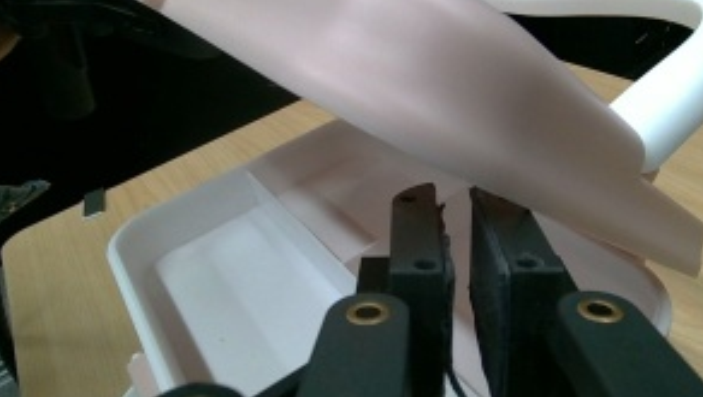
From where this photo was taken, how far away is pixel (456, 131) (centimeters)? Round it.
8 cm
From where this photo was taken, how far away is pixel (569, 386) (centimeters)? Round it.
7 cm
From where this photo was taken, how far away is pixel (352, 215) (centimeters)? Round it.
28 cm
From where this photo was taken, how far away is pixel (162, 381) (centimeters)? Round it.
19 cm
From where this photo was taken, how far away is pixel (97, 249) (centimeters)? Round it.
50 cm
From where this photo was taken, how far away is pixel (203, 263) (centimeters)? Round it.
28 cm
